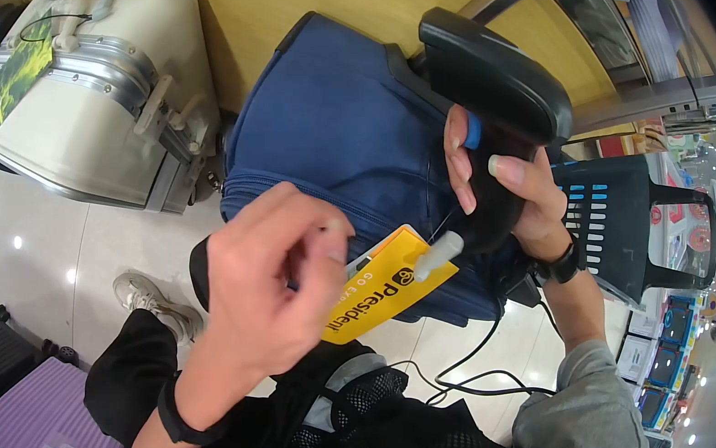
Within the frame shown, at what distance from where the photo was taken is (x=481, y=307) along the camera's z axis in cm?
25.9

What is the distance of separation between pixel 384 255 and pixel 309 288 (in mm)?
89

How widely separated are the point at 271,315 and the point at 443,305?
0.186 meters

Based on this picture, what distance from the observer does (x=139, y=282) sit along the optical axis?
52.6cm

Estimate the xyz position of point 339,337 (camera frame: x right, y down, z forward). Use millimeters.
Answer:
(-18, 117, 274)

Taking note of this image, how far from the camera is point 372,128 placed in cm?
19.0

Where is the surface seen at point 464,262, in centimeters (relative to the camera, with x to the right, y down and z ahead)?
(9.9, 3.4, 24.7)

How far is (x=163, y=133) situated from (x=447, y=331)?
36.62 inches

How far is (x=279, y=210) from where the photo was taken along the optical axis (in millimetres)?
137

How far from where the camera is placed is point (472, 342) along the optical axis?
0.863 m

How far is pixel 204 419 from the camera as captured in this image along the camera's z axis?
0.434 ft

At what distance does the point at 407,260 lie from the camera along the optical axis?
207 millimetres

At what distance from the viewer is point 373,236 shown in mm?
214

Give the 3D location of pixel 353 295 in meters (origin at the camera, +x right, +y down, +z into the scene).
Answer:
(-0.003, 0.060, 0.229)

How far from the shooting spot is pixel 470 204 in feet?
0.583
